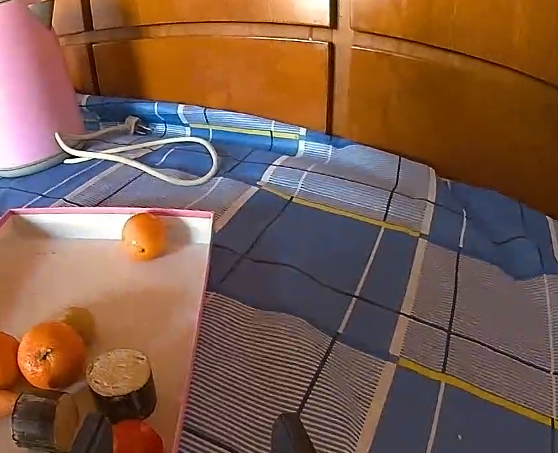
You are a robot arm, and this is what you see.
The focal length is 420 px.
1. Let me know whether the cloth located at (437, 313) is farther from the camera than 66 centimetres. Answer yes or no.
no
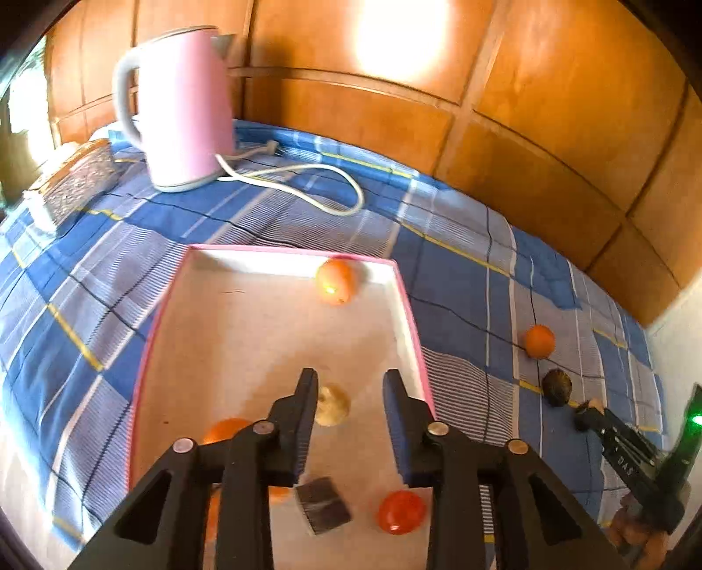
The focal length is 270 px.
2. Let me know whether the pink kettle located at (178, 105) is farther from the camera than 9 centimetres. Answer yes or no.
yes
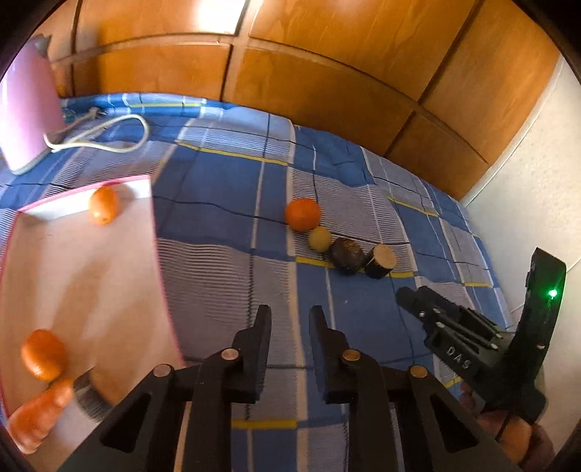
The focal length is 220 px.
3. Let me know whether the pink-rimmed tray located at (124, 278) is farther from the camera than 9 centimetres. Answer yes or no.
yes
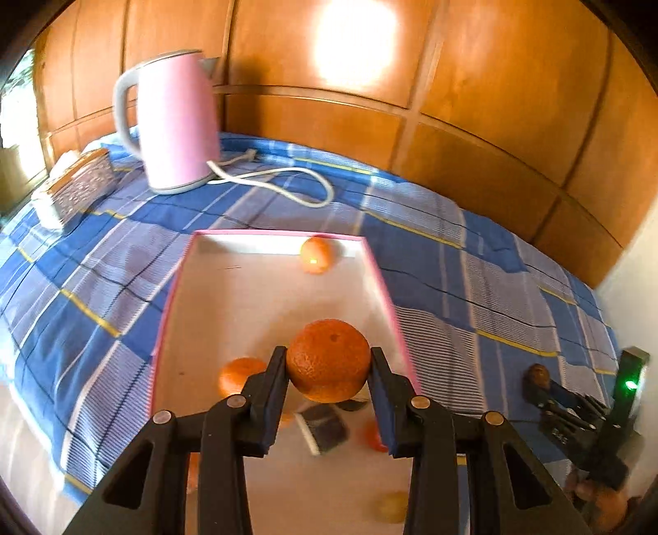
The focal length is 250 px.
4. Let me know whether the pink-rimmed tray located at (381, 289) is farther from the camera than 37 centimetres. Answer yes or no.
no
